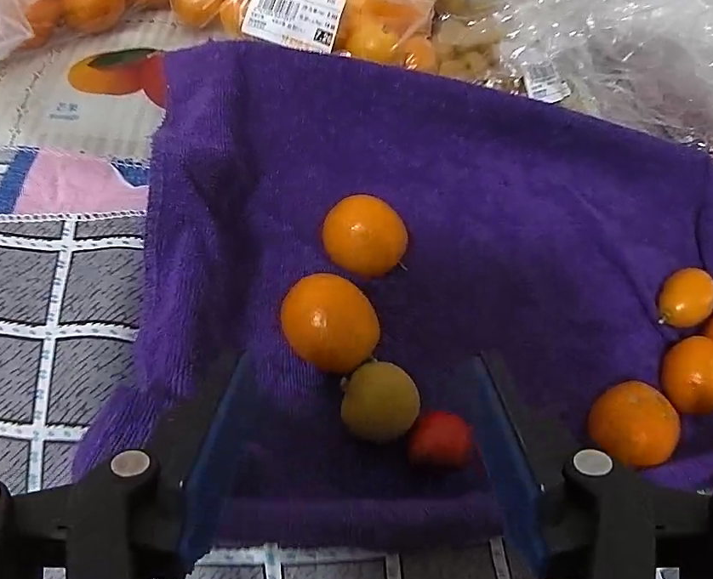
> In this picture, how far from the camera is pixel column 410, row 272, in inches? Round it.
9 inches
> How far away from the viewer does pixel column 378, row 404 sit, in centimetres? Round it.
17 centimetres
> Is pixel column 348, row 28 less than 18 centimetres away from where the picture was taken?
No
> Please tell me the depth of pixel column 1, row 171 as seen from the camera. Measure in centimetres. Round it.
19 centimetres
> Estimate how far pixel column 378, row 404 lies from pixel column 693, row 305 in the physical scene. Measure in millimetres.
187 millimetres
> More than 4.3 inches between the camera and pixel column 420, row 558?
Yes
